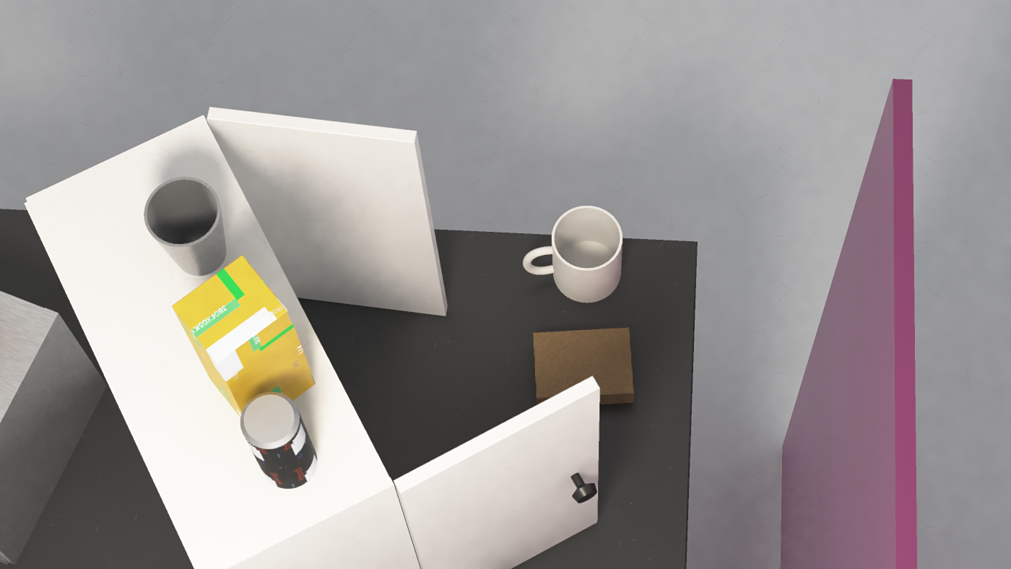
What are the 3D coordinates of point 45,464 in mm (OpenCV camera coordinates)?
(-540, 211, 2331)

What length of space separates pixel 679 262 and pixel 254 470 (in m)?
0.770

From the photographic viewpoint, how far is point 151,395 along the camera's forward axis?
6.268 ft

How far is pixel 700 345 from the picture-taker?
10.898ft

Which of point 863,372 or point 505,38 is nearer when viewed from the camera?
point 863,372

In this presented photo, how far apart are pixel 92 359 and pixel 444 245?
456 millimetres

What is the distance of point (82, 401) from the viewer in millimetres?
2374

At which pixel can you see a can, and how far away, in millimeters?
(279, 440), 1748 millimeters

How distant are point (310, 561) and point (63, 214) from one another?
424mm

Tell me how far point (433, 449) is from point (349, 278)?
229 mm

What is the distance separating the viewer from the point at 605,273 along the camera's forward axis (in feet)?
7.802

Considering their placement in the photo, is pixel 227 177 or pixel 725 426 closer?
pixel 227 177

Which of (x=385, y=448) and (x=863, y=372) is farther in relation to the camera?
(x=385, y=448)

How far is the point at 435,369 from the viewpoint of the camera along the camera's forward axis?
2.425 m

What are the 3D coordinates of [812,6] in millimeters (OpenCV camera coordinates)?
(550, -498, 3557)

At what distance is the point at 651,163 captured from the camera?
345.2 cm

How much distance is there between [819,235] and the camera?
11.118 feet

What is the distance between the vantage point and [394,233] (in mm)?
2229
